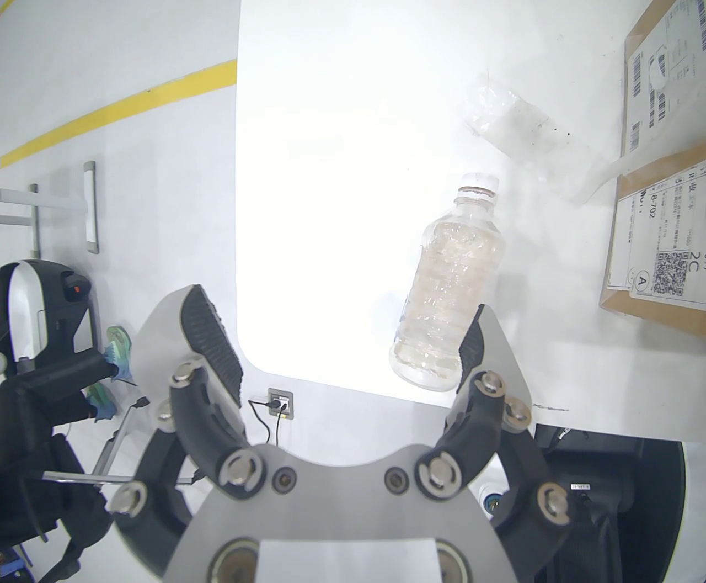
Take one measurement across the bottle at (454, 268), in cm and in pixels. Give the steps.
Physical span: about 17.9 cm
Edge pixels: (415, 384), (487, 174)
Apparent span = sqrt((487 - 415)^2 + (384 - 174)^2) = 222 px
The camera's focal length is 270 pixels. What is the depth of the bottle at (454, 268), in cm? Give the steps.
Depth = focal length * physical span / apparent span = 270 * 17.9 / 222 = 21.8 cm
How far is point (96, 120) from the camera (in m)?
1.258
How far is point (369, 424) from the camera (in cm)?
94.7
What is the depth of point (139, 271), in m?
1.235
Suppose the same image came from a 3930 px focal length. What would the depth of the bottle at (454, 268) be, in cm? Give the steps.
Depth = focal length * physical span / apparent span = 3930 * 17.9 / 222 = 316.9 cm
